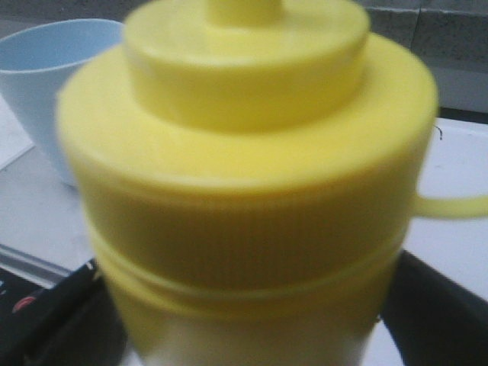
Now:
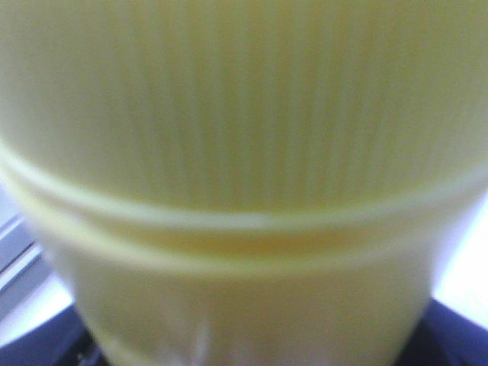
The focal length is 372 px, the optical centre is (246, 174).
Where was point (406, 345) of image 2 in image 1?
on the gripper
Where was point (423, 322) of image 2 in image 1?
on the gripper
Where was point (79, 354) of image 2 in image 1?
on the gripper
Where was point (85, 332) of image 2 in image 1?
on the gripper
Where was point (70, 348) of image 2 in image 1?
on the gripper
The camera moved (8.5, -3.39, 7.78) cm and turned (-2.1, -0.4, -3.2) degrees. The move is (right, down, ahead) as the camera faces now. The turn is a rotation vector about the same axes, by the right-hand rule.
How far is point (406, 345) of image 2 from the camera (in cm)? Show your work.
Match in image 1: it moves with the camera, so can't triangulate
Depth ≈ 7.8 cm
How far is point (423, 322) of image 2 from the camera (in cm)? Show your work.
Match in image 1: it moves with the camera, so can't triangulate
Depth ≈ 7.4 cm
